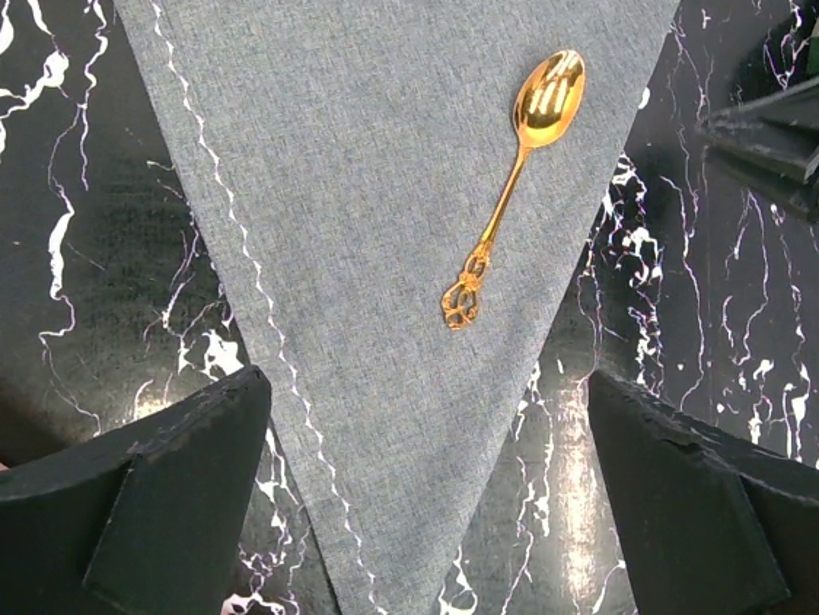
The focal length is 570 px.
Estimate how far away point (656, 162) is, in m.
0.434
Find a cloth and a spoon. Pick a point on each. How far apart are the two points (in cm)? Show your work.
Cloth: pixel (331, 92), depth ≈ 36.1 cm
Spoon: pixel (551, 91), depth ≈ 38.3 cm
Gap in the image plane ≈ 14.5 cm
Depth gap = 38.3 − 36.1 = 2.2 cm
Distance = √(gap in the image plane² + depth gap²) = √(14.5² + 2.2²) = 14.7 cm
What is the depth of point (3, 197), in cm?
30.6
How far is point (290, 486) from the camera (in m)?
0.342
